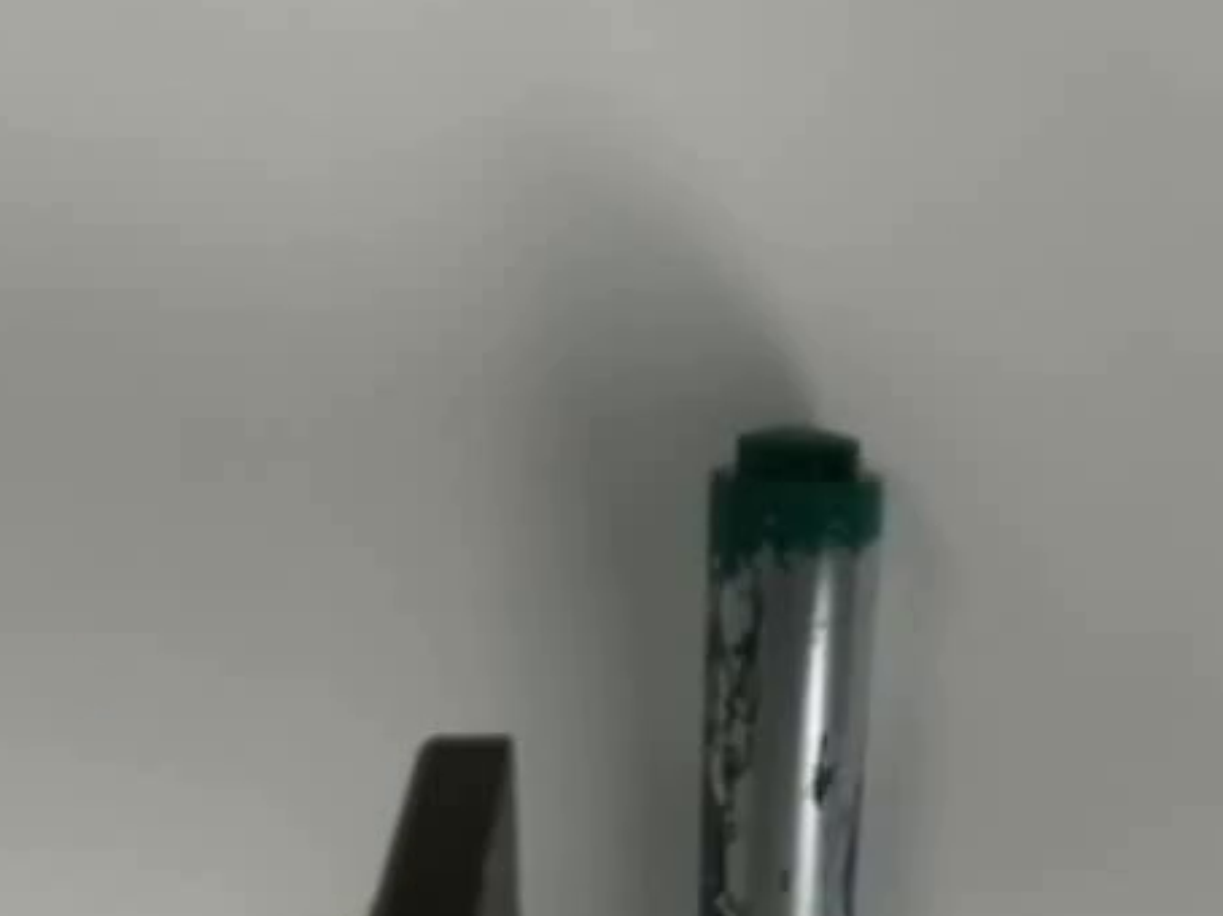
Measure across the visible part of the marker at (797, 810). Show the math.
Real size ≈ 1.8 cm
Edge pixels: (702, 804), (860, 815)
Size in pixels = √((860 − 702)² + (815 − 804)²) = 158 px
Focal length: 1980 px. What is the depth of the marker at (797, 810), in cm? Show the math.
Distance from the camera = focal length × real size ÷ size in pixels = 1980 × 1.8 ÷ 158 = 22.6 cm
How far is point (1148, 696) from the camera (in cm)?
23.6
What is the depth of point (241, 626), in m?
0.24
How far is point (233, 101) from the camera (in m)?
0.23
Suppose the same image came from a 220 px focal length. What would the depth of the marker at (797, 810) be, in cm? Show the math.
Distance from the camera = focal length × real size ÷ size in pixels = 220 × 1.8 ÷ 158 = 2.5 cm
